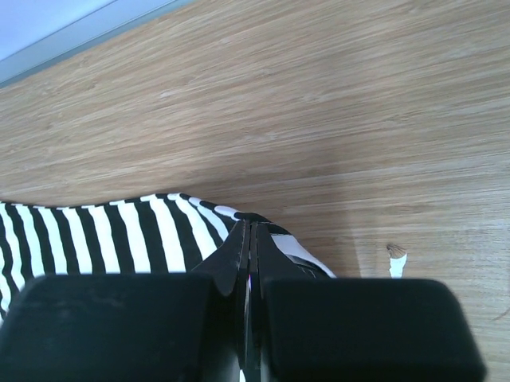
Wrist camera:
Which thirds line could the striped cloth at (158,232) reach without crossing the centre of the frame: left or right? left
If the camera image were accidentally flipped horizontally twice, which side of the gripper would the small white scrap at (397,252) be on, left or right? right
